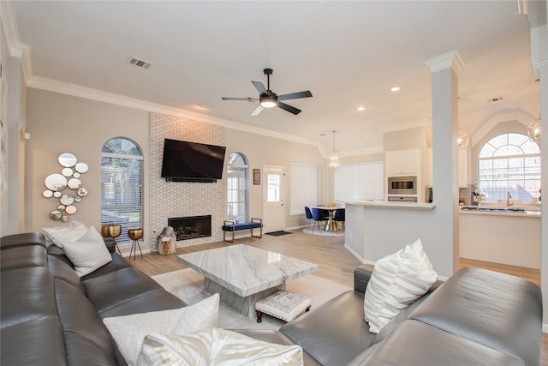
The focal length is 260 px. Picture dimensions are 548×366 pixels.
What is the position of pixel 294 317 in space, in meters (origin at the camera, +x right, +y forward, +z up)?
(0.18, 2.33, -1.21)

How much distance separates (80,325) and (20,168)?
3447mm

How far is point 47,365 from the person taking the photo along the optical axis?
1.90 ft

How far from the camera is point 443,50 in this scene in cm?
321

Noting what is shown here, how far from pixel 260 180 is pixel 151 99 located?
3.41 m

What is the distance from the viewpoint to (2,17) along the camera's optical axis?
2438 mm

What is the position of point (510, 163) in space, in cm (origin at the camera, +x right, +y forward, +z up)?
(559, 610, 46)

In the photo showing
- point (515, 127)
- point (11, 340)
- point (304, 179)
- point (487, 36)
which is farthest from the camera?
point (304, 179)

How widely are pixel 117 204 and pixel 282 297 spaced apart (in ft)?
13.0

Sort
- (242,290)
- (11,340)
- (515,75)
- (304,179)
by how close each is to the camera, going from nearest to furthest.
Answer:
1. (11,340)
2. (242,290)
3. (515,75)
4. (304,179)

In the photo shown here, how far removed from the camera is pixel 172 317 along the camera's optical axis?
36.7 inches

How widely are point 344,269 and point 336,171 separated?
562 centimetres

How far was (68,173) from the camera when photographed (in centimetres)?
428

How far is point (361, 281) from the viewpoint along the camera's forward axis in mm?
2113

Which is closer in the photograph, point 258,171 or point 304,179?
point 258,171

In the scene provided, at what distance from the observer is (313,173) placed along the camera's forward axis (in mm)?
9148

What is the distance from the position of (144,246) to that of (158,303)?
375 cm

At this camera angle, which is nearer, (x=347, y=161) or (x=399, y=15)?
(x=399, y=15)

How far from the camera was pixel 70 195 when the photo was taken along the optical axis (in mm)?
4320

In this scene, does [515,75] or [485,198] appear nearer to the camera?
[515,75]

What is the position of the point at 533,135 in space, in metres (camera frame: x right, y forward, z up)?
(4.23, 4.22, 0.77)

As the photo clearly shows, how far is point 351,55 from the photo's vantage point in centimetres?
331

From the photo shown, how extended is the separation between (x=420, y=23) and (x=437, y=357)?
3.14 metres
